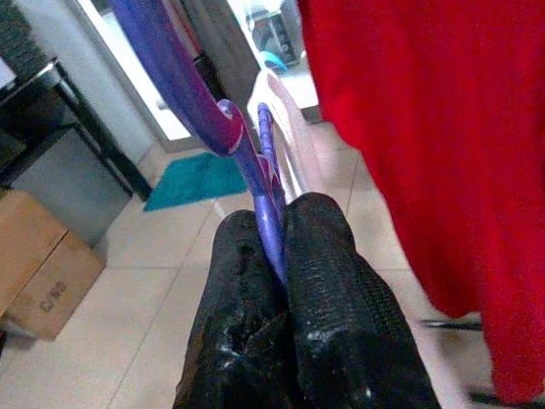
Determine whether the point at (369, 77) or the point at (476, 165) is closer to the camera. -> the point at (476, 165)
How far does the camera sit from the point at (195, 11)? -> approximately 113.3 centimeters
Could you work out the distance between the point at (216, 305) and the point at (496, 95)? -> approximately 27.7 centimeters
distance camera the point at (216, 305) -> approximately 6.5 centimeters
how far away is the point at (195, 11) from the point at (222, 228) -> approximately 121.0 centimeters
the depth at the point at (284, 315)? -> approximately 6.7 centimeters
